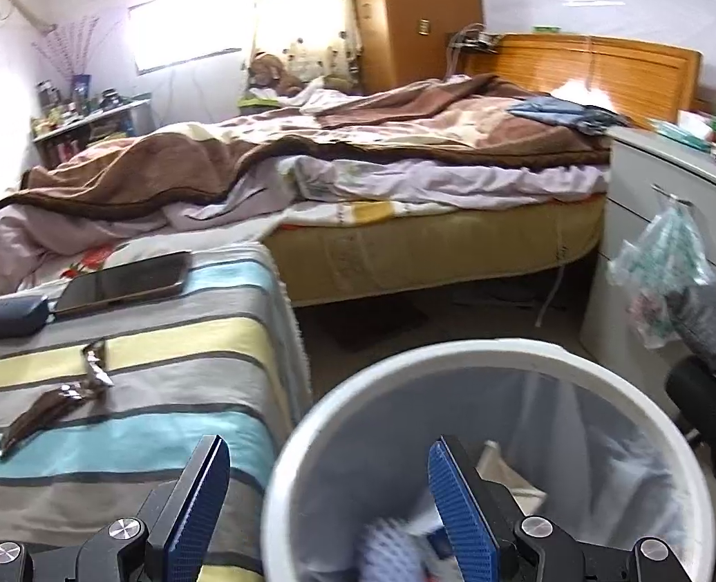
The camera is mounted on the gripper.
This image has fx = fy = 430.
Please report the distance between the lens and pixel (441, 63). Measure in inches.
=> Around 78.5 inches
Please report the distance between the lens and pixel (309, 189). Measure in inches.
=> Around 34.1 inches
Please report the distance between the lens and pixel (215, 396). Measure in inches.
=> Around 9.9 inches
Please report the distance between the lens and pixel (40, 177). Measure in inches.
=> Around 40.2 inches
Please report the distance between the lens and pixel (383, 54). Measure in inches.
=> Around 81.7 inches
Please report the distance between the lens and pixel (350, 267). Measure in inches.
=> Around 32.8 inches
